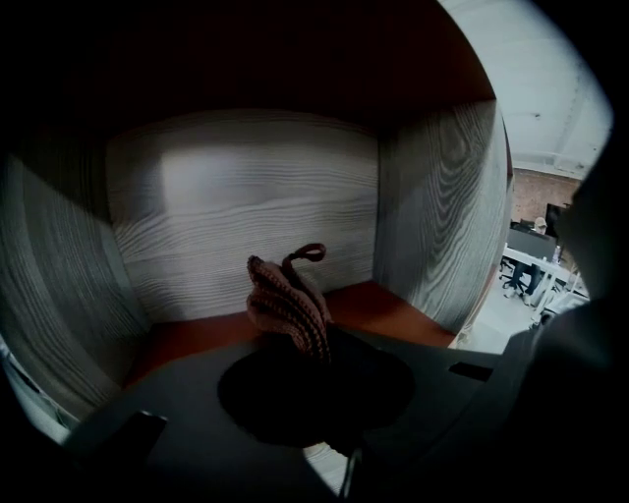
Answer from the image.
| estimated depth of the point at (231, 257) | 5.2 inches. |
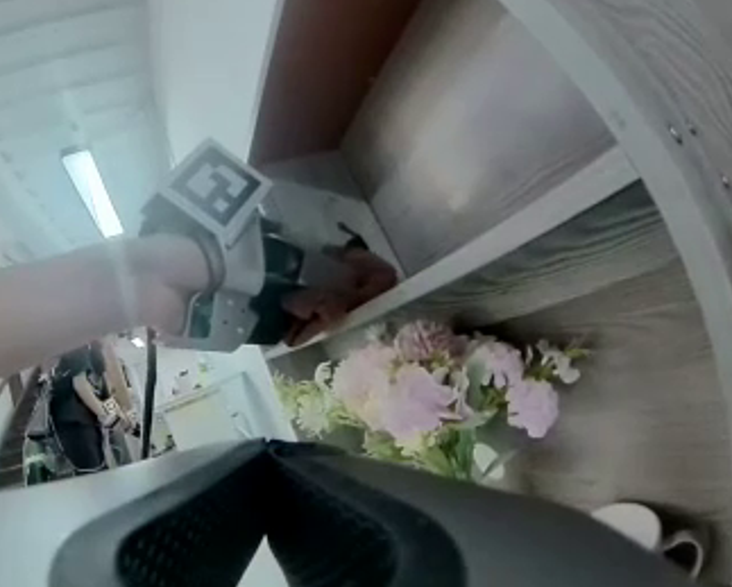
| estimated depth of the point at (125, 26) | 47.0 inches. |
